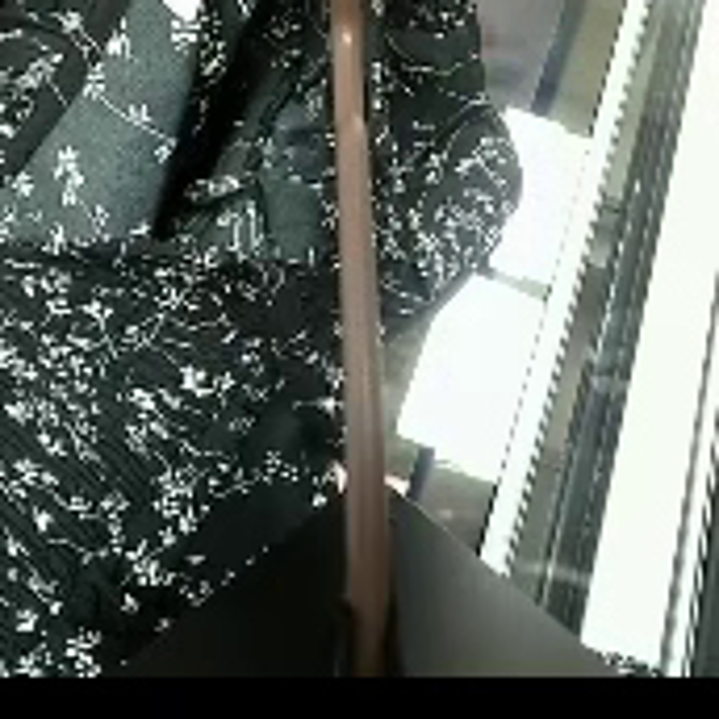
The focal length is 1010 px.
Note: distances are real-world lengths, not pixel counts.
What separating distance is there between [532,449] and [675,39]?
0.864 ft

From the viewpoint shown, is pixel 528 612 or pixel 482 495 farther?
pixel 482 495

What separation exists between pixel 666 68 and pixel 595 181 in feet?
0.314

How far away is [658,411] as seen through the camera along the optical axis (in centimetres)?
40.9

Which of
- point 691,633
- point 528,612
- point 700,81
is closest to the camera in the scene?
point 528,612

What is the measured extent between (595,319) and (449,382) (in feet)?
0.247

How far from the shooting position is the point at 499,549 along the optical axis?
372mm

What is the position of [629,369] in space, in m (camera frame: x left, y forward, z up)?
(-0.112, 0.418, -0.004)

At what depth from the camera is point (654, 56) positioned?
51.8 cm

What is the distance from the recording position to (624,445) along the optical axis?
0.400 m

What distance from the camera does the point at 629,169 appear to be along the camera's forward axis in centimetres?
47.3

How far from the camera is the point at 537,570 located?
36.9 cm

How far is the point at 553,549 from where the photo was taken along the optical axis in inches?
14.68

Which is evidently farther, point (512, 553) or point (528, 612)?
point (512, 553)

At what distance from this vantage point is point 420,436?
38.7 centimetres

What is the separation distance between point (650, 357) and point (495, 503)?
0.100 m

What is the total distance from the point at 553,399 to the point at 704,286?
97mm

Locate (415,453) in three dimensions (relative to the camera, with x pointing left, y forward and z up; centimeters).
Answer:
(-2.1, 38.3, -3.6)

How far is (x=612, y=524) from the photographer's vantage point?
0.381 metres

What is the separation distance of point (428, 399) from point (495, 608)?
279 mm

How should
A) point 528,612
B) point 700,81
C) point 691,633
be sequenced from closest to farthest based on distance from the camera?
1. point 528,612
2. point 691,633
3. point 700,81

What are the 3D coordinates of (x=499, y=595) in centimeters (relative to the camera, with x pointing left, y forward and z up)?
(-1.7, 12.0, -2.8)
